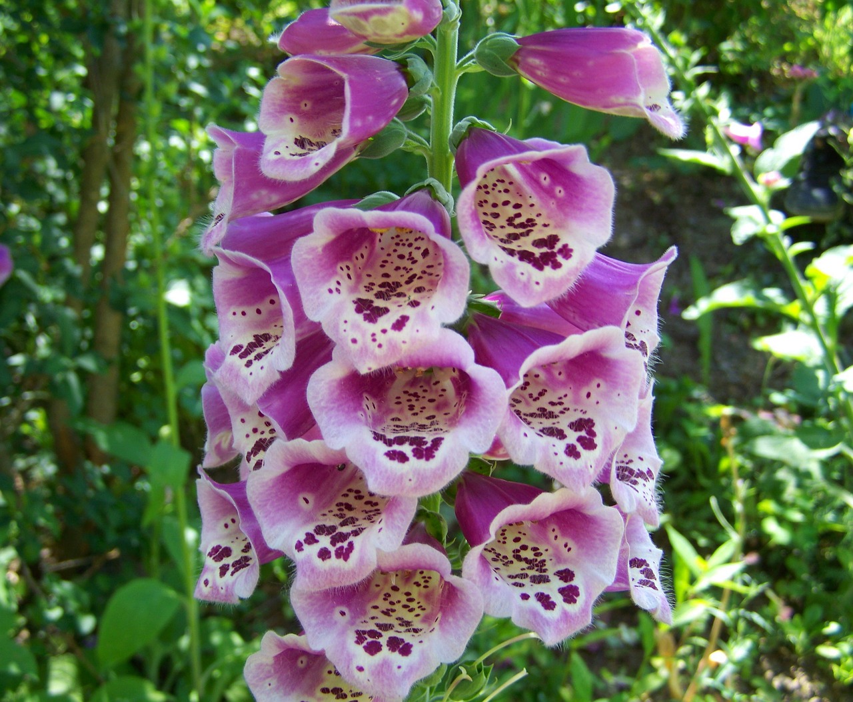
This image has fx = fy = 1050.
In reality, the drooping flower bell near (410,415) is 3.4 cm wide.
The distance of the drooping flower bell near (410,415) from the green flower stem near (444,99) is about 6.5 cm.
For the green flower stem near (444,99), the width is 0.5 cm.
